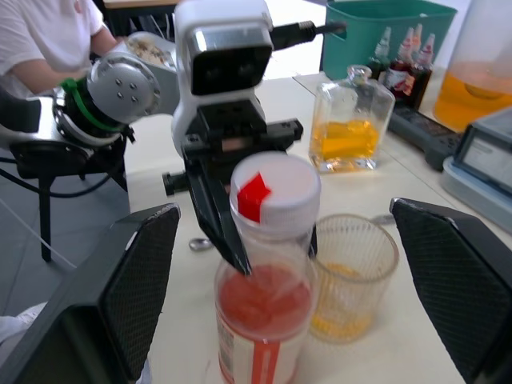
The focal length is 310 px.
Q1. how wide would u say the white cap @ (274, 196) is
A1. 0.034 m

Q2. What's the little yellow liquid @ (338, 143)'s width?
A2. 0.091 m

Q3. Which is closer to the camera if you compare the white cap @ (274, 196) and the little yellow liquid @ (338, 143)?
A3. the white cap

